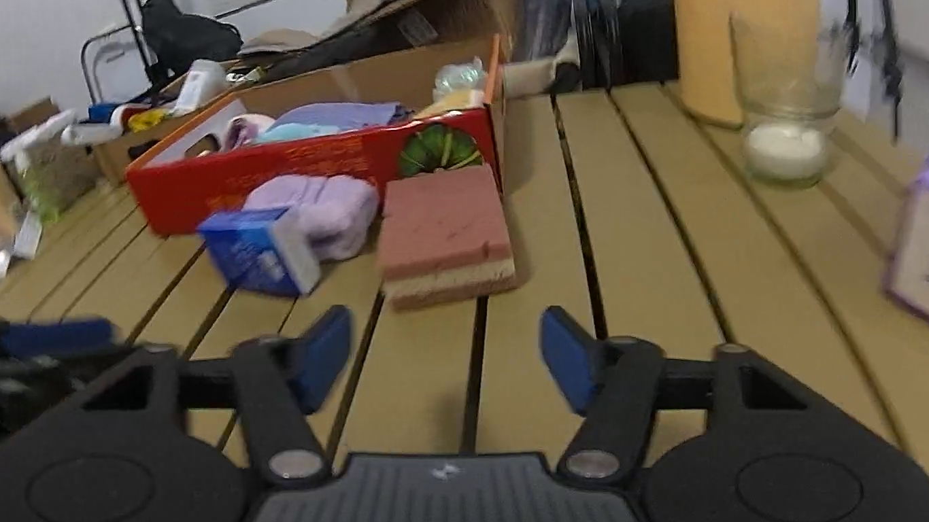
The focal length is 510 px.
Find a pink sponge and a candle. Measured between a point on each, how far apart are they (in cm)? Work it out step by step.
Pink sponge: pixel (443, 247), depth ~ 25.9 cm
Candle: pixel (787, 152), depth ~ 27.6 cm
Offset across the image ~ 23.0 cm
Depth offset = 27.6 - 25.9 = 1.7 cm
Straight-line distance = sqrt(offset across the image**2 + depth offset**2) = sqrt(23.0**2 + 1.7**2) = 23.1 cm
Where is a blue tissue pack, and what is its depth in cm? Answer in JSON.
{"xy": [262, 251], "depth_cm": 28.3}
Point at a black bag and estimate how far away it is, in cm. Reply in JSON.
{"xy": [182, 39], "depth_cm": 89.4}
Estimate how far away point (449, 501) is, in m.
0.050
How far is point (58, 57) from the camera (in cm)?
117.0
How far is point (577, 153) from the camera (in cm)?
39.1
